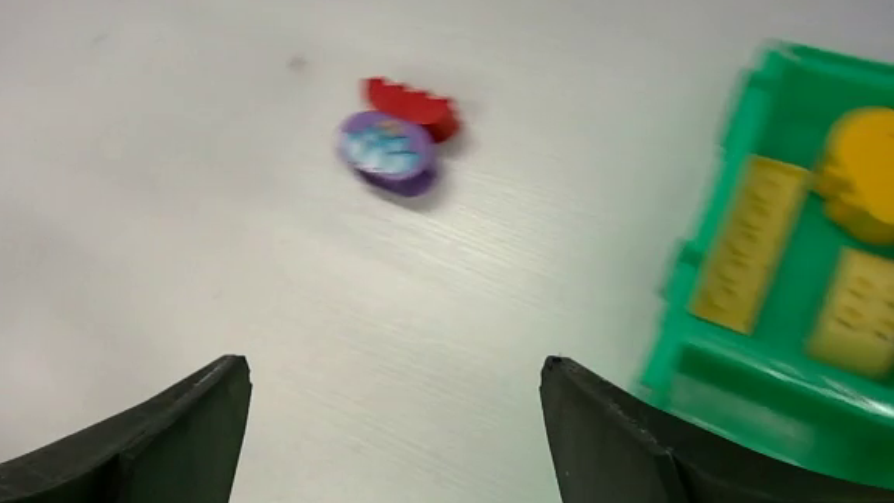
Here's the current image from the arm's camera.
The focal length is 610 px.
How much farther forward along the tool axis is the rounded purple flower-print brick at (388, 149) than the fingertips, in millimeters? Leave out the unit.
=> 224
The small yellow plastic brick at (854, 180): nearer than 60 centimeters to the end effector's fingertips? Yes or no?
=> yes
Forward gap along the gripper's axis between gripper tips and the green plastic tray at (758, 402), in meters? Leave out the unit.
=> 0.072
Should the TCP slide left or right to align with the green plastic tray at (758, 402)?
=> right
